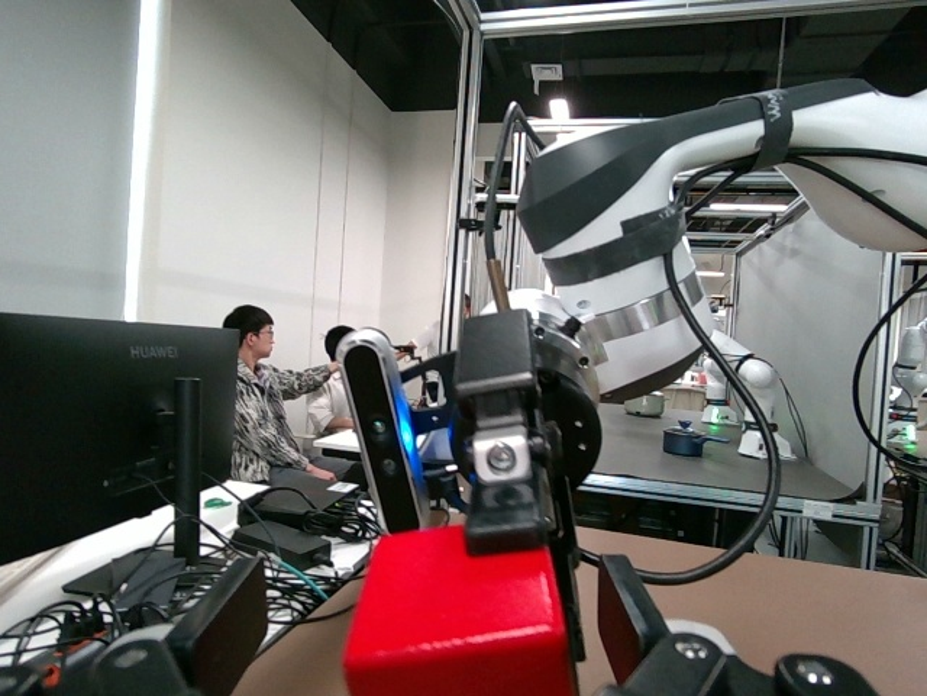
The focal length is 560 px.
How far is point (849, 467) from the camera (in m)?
2.030
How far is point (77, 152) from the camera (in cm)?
240.1
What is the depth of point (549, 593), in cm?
12.4
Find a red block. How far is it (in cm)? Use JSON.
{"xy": [452, 622], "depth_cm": 12.1}
